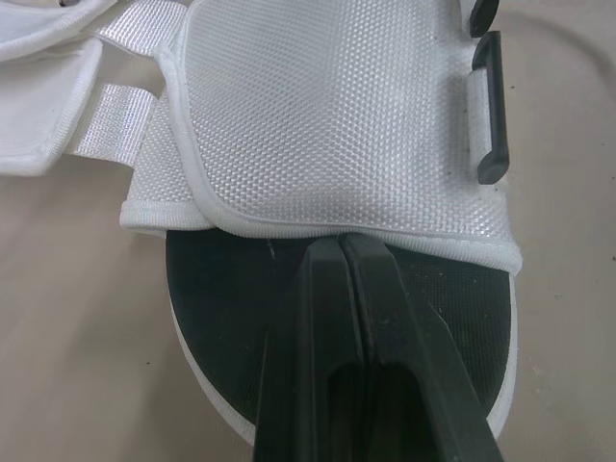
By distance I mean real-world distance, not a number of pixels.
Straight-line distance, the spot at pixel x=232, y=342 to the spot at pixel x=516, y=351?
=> 7 centimetres
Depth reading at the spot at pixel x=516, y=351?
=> 9 centimetres
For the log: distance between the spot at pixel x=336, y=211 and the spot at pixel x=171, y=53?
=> 7 centimetres
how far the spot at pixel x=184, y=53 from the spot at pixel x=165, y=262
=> 6 centimetres
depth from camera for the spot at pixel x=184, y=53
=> 11 centimetres
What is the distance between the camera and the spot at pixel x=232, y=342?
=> 10 centimetres
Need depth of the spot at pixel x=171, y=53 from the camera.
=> 11 centimetres
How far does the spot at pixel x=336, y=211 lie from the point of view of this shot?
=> 9 centimetres
